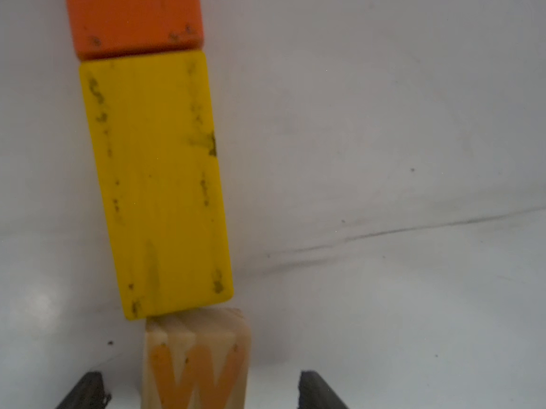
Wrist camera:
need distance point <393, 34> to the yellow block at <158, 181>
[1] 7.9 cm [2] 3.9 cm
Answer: 1
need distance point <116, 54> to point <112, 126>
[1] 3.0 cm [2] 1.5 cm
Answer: 2
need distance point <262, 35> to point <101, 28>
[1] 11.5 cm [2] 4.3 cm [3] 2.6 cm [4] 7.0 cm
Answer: 2
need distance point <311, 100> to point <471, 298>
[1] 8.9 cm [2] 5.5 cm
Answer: 1
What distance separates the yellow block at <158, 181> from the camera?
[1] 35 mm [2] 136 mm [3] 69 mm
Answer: 3
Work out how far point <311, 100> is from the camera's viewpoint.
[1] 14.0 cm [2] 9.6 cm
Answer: 2
